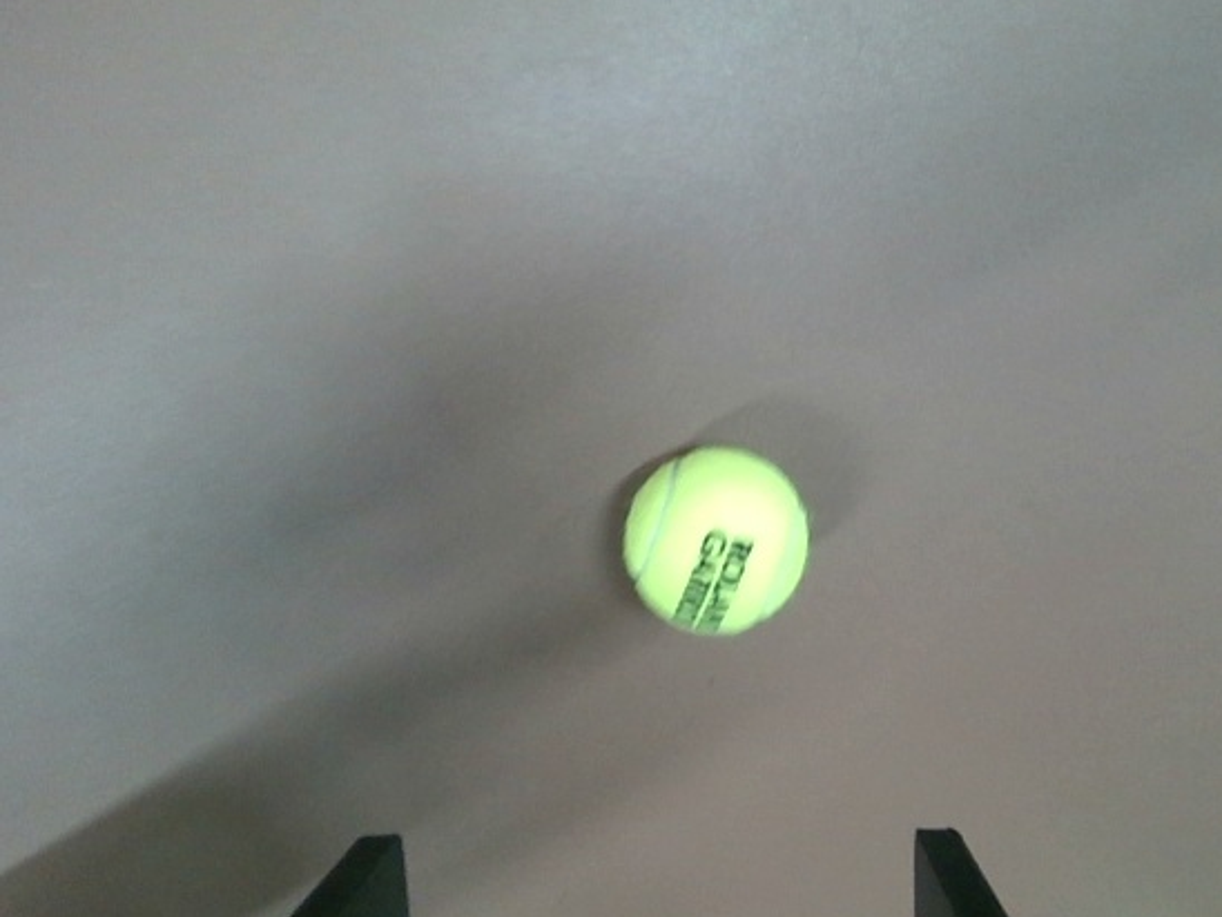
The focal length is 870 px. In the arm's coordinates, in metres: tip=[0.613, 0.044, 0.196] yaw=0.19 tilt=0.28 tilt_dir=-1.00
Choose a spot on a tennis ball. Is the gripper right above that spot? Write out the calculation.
Tennis ball: pixel (716, 529)
Going straight down, the gripper lands at: (636, 536)
Gap right in the image ~ 0.027 m
Gap up in the image ~ 0.007 m
Image right, in the arm's axes = (cos(yaw), sin(yaw)) = (cos(0.19), sin(0.19)) = (0.982, 0.189)
Image up, in the arm's axes = (-sin(yaw), cos(yaw)) = (-0.189, 0.982)
Move = gap right * image right + gap up * image up = 0.027 * (0.982, 0.189) + 0.007 * (-0.189, 0.982) = (0.025, 0.012) m
New position = tip + move = (0.613, 0.044) + (0.025, 0.012) = (0.638, 0.056) m
Length of the move = sqrt(0.025**2 + 0.012**2) = 0.028 m
Lined up (within 0.02 m)? 0.028 >= 0.02, so no
